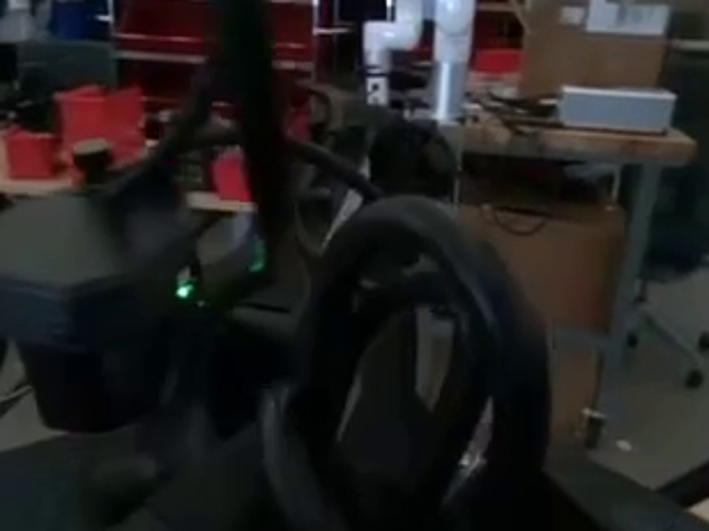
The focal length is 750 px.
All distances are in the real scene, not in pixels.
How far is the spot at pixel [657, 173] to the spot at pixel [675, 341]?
1.22 metres
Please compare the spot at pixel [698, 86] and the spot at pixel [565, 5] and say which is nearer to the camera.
The spot at pixel [565, 5]
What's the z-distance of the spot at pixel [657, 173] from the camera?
2.21 metres
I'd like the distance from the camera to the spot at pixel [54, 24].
4.60 metres
